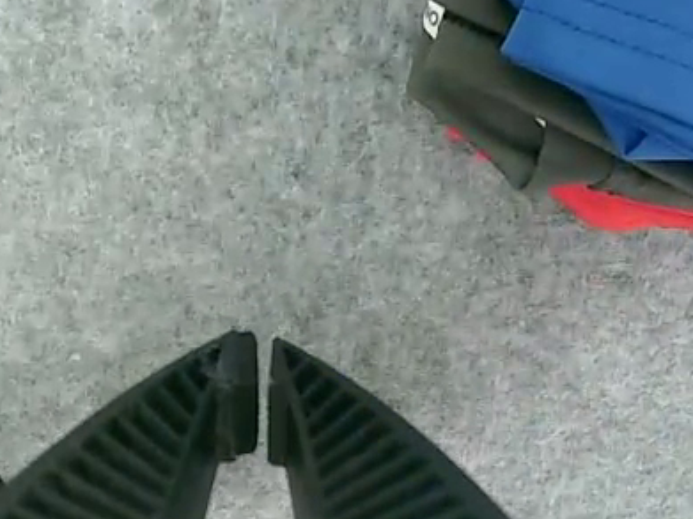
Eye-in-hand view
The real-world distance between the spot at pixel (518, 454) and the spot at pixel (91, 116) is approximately 17.1 cm.
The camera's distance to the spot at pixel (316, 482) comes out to 10.0 cm.
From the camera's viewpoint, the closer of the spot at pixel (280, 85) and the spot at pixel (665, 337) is the spot at pixel (280, 85).
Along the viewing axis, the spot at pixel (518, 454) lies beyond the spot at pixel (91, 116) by 5.2 cm.
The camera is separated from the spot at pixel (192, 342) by 24.3 cm.
